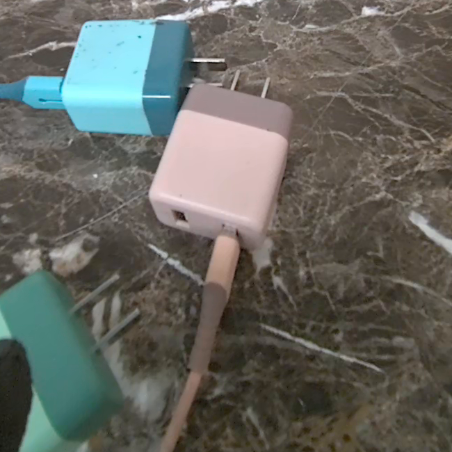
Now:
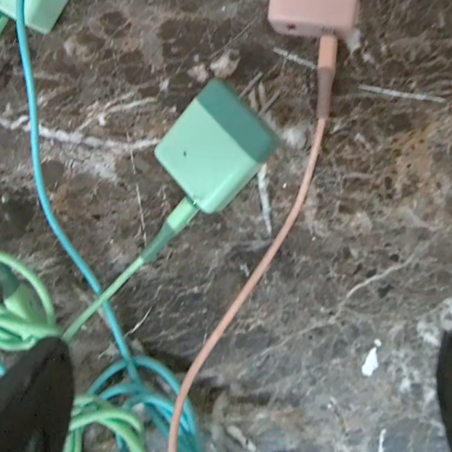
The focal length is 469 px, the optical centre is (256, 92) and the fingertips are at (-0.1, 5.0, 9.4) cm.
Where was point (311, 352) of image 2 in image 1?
out of view
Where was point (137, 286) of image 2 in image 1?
out of view
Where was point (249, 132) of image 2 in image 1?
[68, 376]
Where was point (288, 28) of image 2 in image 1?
[175, 218]
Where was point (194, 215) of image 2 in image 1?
out of view
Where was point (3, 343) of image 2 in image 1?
out of view
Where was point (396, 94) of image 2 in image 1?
[314, 347]
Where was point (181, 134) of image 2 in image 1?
out of view
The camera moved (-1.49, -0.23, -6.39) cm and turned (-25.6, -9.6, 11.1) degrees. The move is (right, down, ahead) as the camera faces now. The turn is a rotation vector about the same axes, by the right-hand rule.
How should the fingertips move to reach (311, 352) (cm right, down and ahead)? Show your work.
In image 1: out of view, so can't triangulate
Depth ≈ 21.4 cm
Right of the camera ≈ 2.5 cm
Down from the camera ≈ 11.1 cm
From the fingertips = (right, down, depth) - fingertips = (2.5, 11.1, 21.4) - (-0.1, 5.0, 9.4) = (2.6, 6.1, 12.0) cm
Between the fingers? no
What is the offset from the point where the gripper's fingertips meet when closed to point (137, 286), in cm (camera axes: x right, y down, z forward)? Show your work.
In image 1: out of view, so can't triangulate
Depth ≈ 23.6 cm
Right of the camera ≈ -6.0 cm
Down from the camera ≈ 9.1 cm
From the fingertips = (right, down, depth) - fingertips = (-6.0, 9.1, 23.6) - (-0.1, 5.0, 9.4) = (-5.9, 4.1, 14.2) cm
Between the fingers? no
